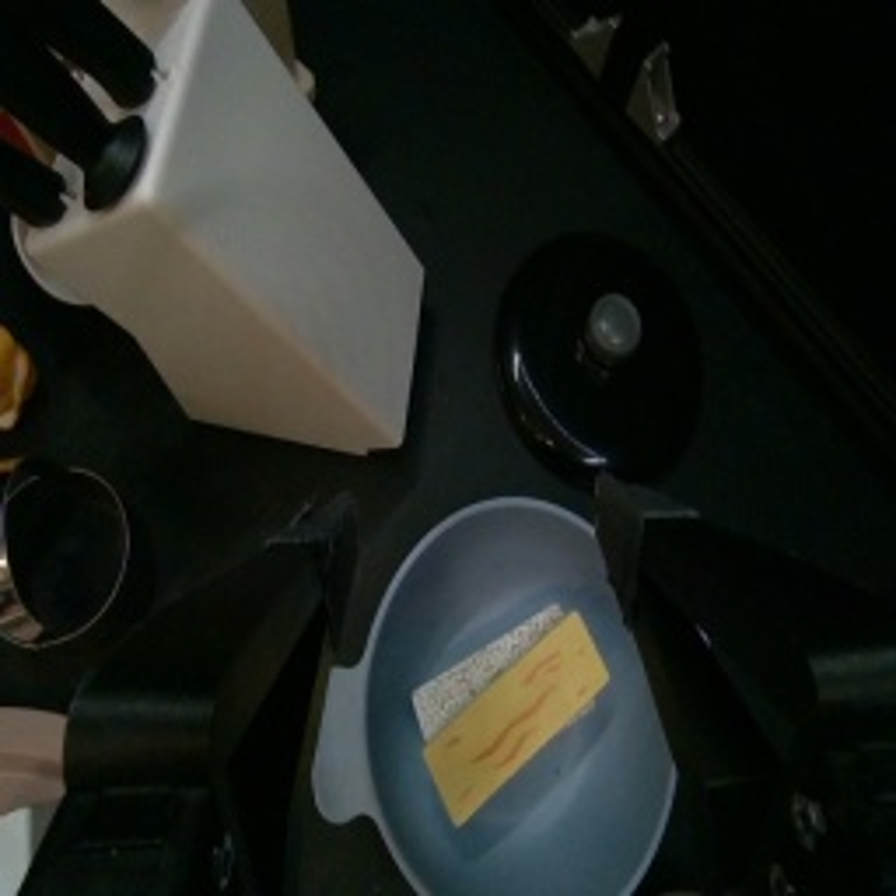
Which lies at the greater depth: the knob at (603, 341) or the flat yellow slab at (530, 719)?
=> The knob.
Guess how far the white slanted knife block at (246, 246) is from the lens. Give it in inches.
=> 7.2 in.
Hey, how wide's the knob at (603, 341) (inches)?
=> 1.0 in.
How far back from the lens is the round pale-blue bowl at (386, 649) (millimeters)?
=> 220 mm.
